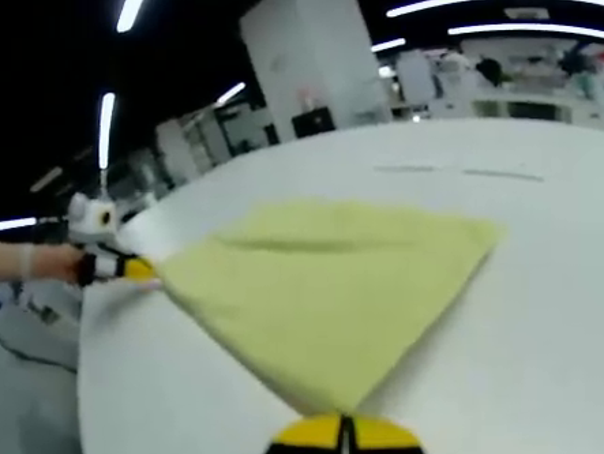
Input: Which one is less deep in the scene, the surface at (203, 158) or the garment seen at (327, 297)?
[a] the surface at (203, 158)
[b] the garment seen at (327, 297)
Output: [b]
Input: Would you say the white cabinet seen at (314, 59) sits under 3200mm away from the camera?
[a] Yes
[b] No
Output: [a]
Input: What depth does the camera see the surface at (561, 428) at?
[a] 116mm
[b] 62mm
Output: [b]
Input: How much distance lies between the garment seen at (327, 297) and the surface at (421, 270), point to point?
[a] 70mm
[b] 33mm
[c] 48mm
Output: [a]
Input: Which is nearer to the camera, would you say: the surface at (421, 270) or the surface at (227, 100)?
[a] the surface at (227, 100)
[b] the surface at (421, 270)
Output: [b]
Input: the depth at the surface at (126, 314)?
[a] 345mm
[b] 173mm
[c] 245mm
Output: [a]
